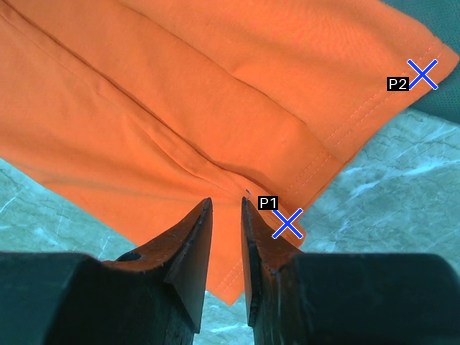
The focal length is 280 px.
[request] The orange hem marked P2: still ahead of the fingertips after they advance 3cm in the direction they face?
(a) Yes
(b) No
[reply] a
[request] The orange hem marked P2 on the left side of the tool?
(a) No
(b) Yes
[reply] a
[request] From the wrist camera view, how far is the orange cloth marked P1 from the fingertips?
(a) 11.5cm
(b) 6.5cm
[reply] b
